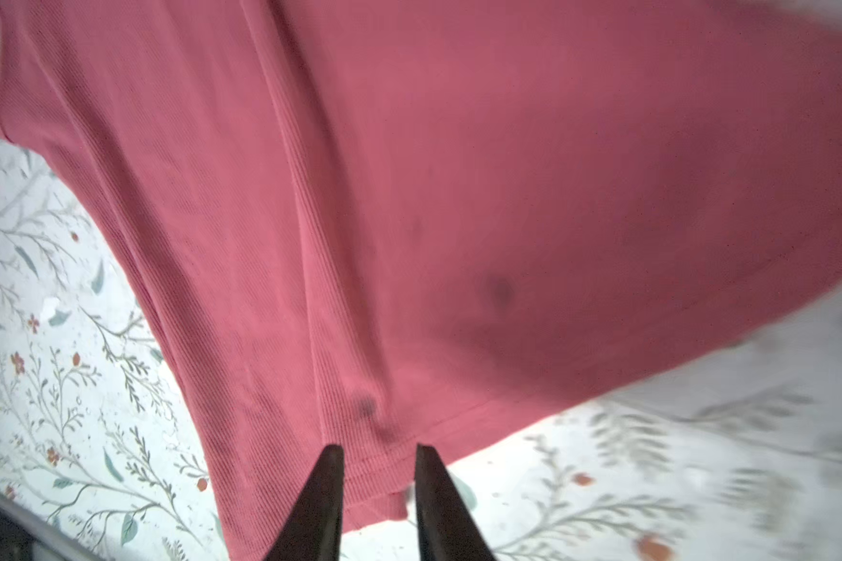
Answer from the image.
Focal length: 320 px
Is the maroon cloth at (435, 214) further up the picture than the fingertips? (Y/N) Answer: Y.
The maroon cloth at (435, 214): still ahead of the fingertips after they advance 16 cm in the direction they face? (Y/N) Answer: N.
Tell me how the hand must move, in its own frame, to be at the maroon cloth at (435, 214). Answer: Right: 2.2 cm, up: 5.2 cm and forward: 6.9 cm.
